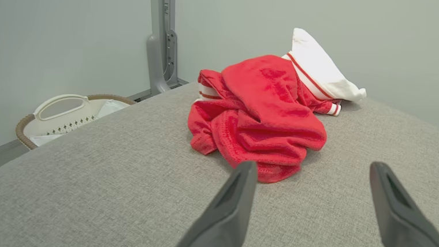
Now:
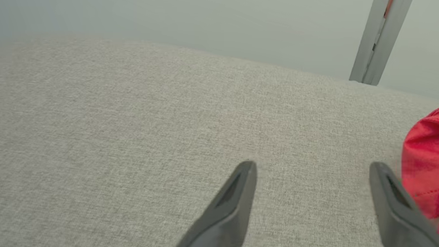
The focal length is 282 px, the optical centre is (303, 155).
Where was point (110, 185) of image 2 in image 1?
[350, 168]
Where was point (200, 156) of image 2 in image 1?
[395, 166]
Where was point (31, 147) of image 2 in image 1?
hidden
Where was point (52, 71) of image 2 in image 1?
hidden
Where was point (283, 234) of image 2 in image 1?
out of view
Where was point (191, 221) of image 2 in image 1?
hidden
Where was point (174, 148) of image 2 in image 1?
[379, 158]
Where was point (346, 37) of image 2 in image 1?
out of view
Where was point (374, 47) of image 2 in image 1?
out of view
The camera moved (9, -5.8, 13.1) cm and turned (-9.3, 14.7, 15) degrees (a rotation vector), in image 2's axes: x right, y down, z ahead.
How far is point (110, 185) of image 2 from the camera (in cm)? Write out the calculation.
In image 1: (350, 168)
Lens distortion: small
Corrected for the turn = (350, 168) rotated by (9.3, -14.7, -15) degrees = (274, 119)
Disparity in x = 274 − 110 = 164 px
Pixels from centre = 274 − 303 = -29 px
Depth = (focal length × move right − pixels from centre × move ahead) / disparity = (282 × 9 − (-29) × 13.1) / 164 = (2538 − (-379.9)) / 164 = 2917.9 / 164 = 17.8 cm
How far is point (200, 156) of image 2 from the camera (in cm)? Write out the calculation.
In image 1: (395, 166)
Lens distortion: small
Corrected for the turn = (395, 166) rotated by (9.3, -14.7, -15) degrees = (315, 107)
Disparity in x = 315 − 200 = 115 px
Pixels from centre = 315 − 303 = 12 px
Depth = (focal length × move right − pixels from centre × move ahead) / disparity = (282 × 9 − 12 × 13.1) / 115 = (2538 − 157.2) / 115 = 2380.8 / 115 = 20.7 cm
